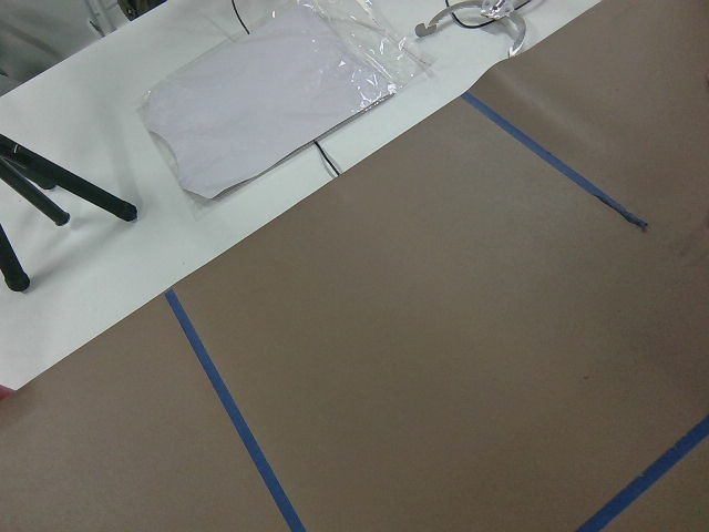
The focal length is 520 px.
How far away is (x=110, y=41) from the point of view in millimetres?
971

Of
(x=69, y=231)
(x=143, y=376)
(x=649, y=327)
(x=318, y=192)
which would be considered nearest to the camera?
(x=649, y=327)

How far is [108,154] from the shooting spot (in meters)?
0.819

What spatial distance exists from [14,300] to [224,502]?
18.80 inches

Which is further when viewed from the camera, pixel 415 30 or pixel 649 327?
pixel 415 30

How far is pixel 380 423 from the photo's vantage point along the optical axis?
437 mm

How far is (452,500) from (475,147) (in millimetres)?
356

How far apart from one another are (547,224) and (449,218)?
95 millimetres

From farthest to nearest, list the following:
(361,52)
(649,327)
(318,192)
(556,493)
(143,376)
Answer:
(361,52) > (318,192) > (143,376) > (649,327) > (556,493)

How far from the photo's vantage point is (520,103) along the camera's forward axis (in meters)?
0.581

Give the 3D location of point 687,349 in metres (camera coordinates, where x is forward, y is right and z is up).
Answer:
(0.421, 0.272, -0.066)

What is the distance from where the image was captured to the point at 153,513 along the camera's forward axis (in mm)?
435

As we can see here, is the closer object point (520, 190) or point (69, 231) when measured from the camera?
point (520, 190)

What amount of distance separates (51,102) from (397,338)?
811 millimetres

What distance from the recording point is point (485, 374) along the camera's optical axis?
0.442 m

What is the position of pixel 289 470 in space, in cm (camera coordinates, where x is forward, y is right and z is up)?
(43.2, -5.5, -16.9)

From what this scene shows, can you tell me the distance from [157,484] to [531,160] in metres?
0.475

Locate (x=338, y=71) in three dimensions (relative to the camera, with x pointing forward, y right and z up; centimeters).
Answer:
(81.1, -2.6, 31.1)

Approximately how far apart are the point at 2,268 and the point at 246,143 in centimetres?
36.7

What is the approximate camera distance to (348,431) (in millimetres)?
439

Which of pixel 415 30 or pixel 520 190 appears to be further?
pixel 415 30

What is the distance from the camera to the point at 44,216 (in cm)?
77.6

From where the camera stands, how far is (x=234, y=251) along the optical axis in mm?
554
